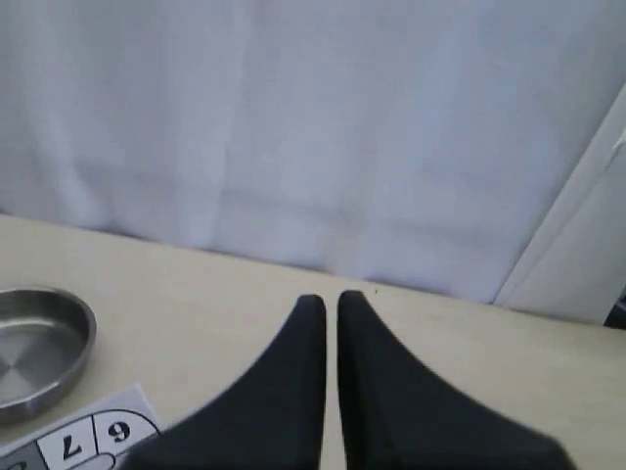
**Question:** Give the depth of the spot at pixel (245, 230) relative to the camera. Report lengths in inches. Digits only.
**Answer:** 30

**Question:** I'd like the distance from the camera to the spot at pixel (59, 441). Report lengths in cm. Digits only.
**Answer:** 50

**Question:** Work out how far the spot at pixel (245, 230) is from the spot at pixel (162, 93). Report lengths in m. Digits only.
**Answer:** 0.24

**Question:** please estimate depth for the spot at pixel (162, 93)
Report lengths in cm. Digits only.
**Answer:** 65

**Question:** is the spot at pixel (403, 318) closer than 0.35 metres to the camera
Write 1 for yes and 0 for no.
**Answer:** 0

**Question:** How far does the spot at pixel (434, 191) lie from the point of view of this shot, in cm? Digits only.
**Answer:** 70

